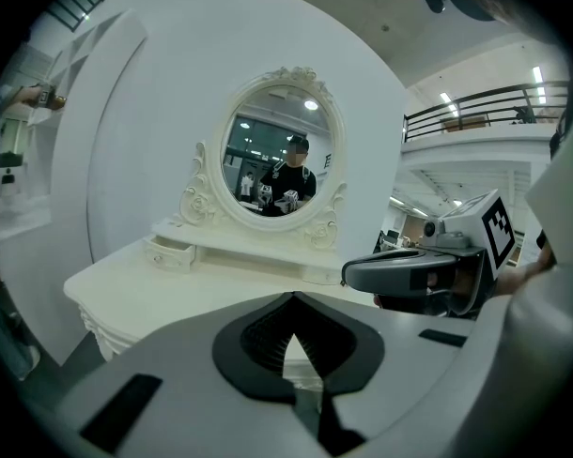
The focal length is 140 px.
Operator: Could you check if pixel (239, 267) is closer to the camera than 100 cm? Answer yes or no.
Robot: Yes.
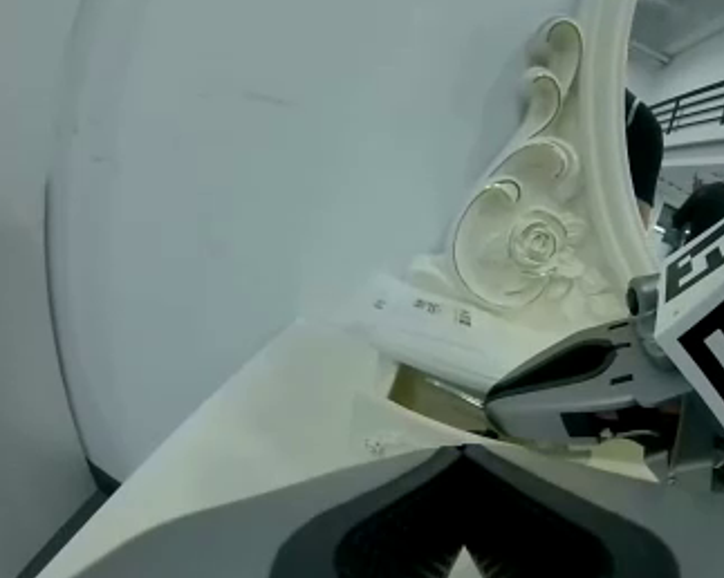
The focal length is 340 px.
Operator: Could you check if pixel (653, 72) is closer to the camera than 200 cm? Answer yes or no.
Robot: No.
